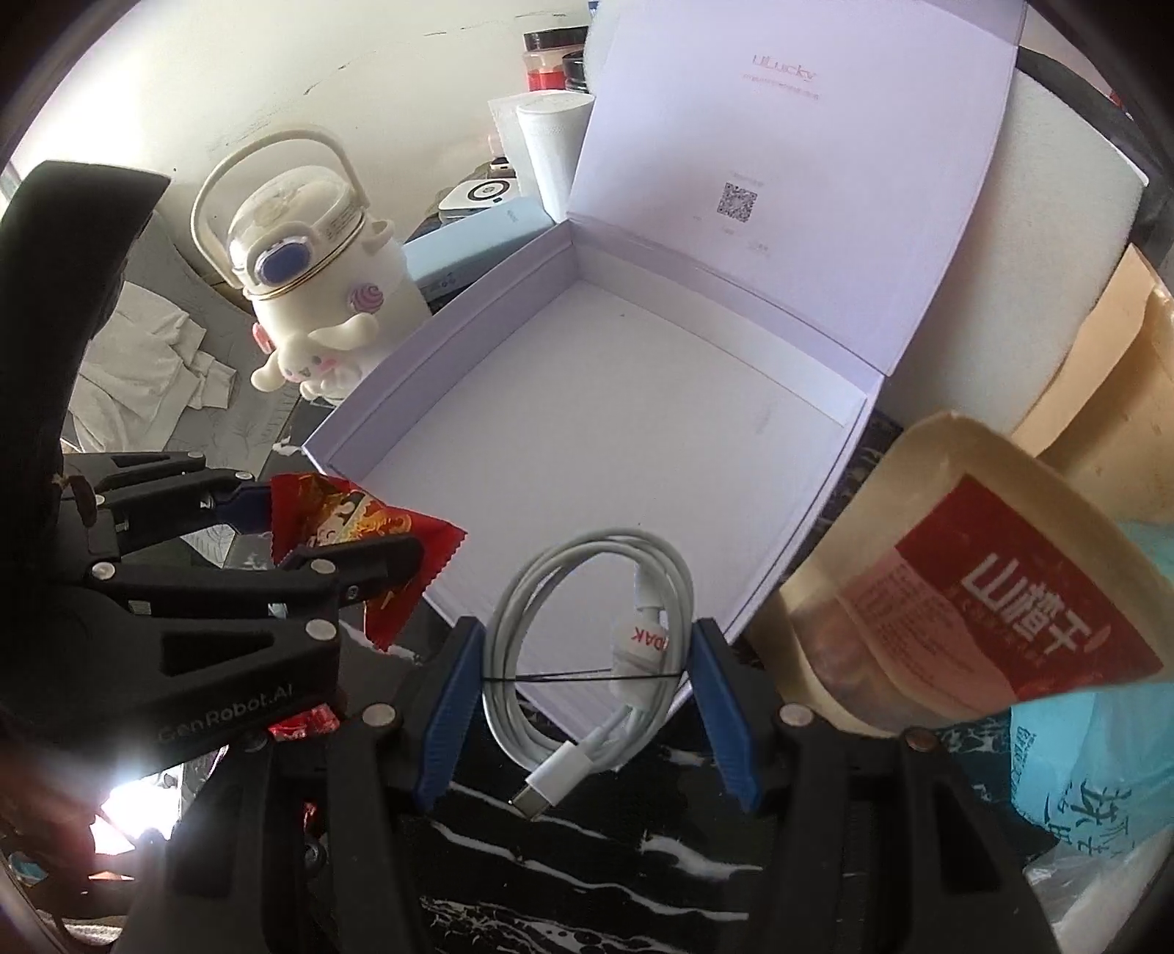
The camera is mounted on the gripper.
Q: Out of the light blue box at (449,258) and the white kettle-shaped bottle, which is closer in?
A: the white kettle-shaped bottle
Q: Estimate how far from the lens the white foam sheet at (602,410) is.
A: 251 mm
